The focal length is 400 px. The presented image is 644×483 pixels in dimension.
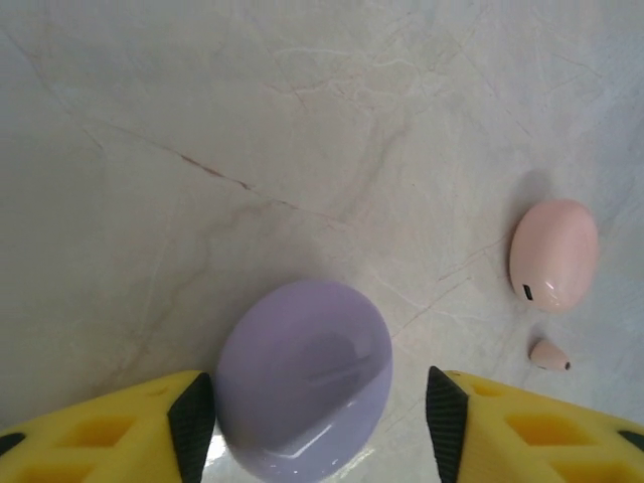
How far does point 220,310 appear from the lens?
9.5 centimetres

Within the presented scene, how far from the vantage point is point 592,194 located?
21.6 centimetres

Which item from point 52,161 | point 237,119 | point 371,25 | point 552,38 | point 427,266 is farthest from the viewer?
point 552,38

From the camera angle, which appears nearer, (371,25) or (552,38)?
(371,25)

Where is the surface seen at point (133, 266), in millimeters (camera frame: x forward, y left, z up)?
(83, 38, -5)

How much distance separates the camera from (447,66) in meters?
0.13

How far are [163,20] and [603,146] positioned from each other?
9.29 inches

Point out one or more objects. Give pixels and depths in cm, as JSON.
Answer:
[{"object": "purple case", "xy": [302, 387], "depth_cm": 8.7}, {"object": "pink case", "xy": [553, 253], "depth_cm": 15.6}, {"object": "desk", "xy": [252, 151], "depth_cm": 9.6}]

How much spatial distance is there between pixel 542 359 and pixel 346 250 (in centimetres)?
13.1

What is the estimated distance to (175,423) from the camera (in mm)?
70

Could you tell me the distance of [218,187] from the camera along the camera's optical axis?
0.302 feet

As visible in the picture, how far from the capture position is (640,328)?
0.960 feet

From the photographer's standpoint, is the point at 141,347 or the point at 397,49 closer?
the point at 141,347

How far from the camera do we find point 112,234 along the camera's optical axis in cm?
8.0

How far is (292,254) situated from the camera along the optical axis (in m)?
0.11

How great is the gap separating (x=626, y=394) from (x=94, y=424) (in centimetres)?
35.5

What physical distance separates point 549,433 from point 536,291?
0.11 metres

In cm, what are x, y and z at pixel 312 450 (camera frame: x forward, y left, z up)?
(9.0, 0.1, -4.7)
